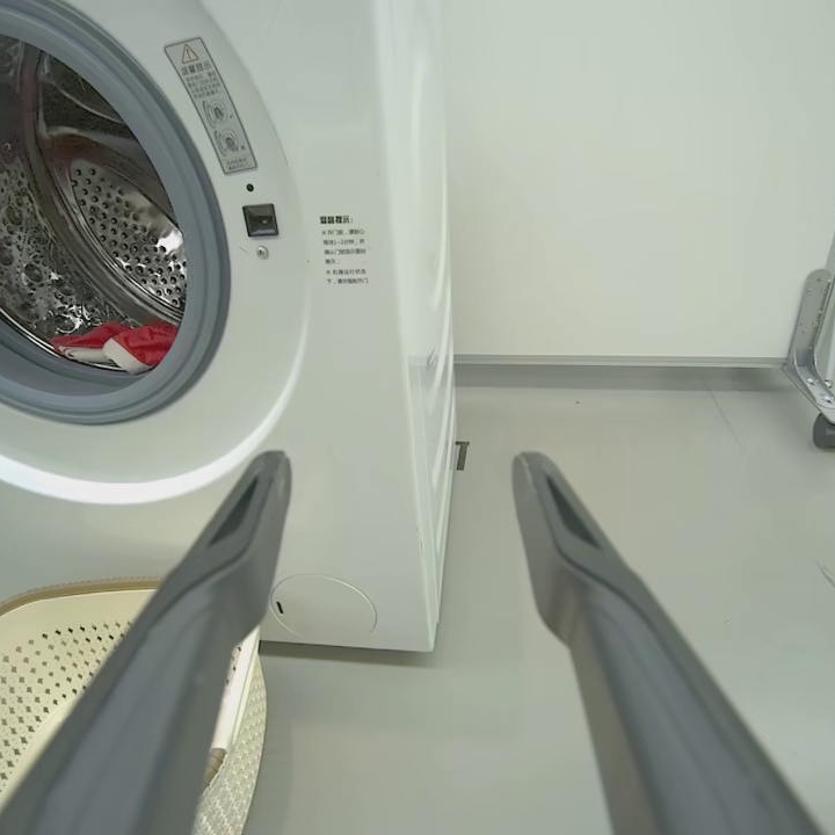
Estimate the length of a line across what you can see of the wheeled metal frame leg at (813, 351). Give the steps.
Physical size ≈ 24.5 cm
Edges: (803, 293), (830, 447)
Size in pixels = √((830 − 803)² + (447 − 293)²) = 156 px
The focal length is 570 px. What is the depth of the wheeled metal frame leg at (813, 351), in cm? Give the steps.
Depth = focal length × physical size / size in pixels = 570 × 24.5 / 156 = 89.5 cm
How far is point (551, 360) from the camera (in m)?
1.023
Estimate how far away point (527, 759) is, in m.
0.522
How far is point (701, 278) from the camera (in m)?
0.888
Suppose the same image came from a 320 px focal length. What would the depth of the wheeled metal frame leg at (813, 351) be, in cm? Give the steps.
Depth = focal length × physical size / size in pixels = 320 × 24.5 / 156 = 50.3 cm
